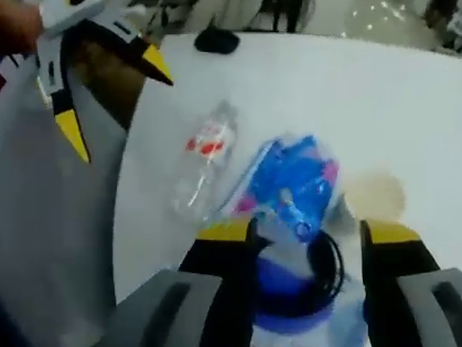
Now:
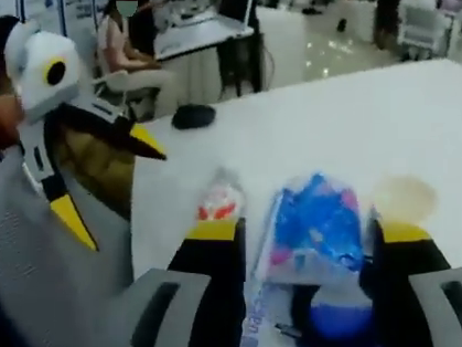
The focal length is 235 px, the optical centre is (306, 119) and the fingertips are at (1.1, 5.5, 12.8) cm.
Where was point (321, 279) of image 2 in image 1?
[274, 237]
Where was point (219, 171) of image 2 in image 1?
[222, 105]
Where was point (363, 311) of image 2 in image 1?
[304, 278]
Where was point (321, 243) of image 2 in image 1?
[287, 205]
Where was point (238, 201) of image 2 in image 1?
[228, 140]
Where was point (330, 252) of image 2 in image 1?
[292, 216]
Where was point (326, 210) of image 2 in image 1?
[307, 174]
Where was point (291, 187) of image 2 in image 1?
[283, 139]
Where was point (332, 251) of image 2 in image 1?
[294, 216]
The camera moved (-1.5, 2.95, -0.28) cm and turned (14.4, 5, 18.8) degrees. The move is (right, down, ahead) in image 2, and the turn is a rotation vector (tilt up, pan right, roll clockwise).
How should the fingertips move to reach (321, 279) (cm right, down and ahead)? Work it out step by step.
Same point in image 1: (274, 237)
Lens distortion: too large to triangulate
Depth by eye ≈ 17.9 cm
Right of the camera ≈ 1.4 cm
Down from the camera ≈ 14.6 cm
Offset = (right, down, depth) − fingertips = (1.4, 14.6, 17.9) − (1.1, 5.5, 12.8) = (0.3, 9.1, 5.1) cm
Would closing now pinch that exact spot? no
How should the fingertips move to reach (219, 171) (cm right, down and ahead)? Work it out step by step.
Same point in image 1: (222, 105)
Lens distortion: too large to triangulate
Depth by eye ≈ 30.7 cm
Right of the camera ≈ -12.1 cm
Down from the camera ≈ 7.3 cm
Offset = (right, down, depth) − fingertips = (-12.1, 7.3, 30.7) − (1.1, 5.5, 12.8) = (-13.2, 1.8, 17.9) cm
Would closing now pinch that exact spot? no
